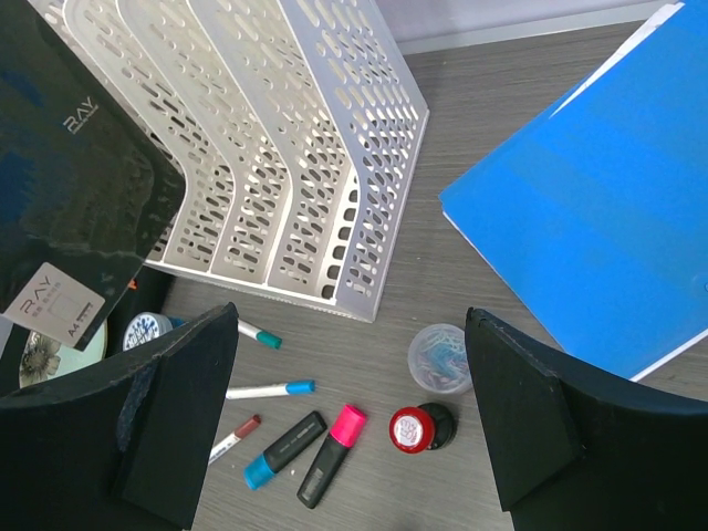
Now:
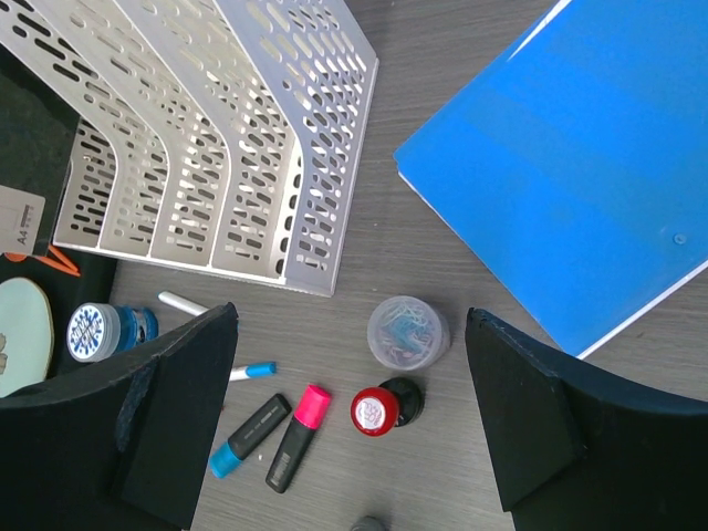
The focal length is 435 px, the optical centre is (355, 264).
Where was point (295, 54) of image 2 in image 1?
[362, 102]
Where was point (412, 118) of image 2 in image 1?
[457, 164]
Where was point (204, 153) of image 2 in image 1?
[264, 184]
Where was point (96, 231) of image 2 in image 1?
[159, 248]
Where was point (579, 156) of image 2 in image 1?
[614, 206]
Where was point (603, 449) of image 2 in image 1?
on the gripper
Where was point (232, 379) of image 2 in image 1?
[272, 395]
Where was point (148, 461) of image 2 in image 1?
on the gripper
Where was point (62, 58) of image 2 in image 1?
[155, 96]
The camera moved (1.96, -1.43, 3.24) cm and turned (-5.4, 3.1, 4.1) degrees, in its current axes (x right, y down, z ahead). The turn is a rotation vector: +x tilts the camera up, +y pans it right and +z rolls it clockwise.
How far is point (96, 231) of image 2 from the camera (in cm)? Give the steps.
Same point in image 1: (159, 248)
Lens distortion: small
With the camera's turn undone = (159, 248) rotated by (5.4, -3.1, -4.1) degrees = (126, 221)
Shift in x = 126 − 96 = 30 px
Pixels from centre = 126 − 355 = -229 px
Depth = (focal length × move right − pixels from centre × move ahead) ÷ shift = (435 × 1.96 − (-229) × 3.24) ÷ 30 = (852.6 − (-741.96)) ÷ 30 = 1594.56 ÷ 30 = 53.2 cm
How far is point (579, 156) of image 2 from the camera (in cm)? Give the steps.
Same point in image 1: (614, 206)
Lens distortion: small
With the camera's turn undone = (614, 206) rotated by (5.4, -3.1, -4.1) degrees = (581, 149)
Shift in y = 149 − 156 = -7 px, too small to triangulate
Estimated depth ≈ 35.4 cm
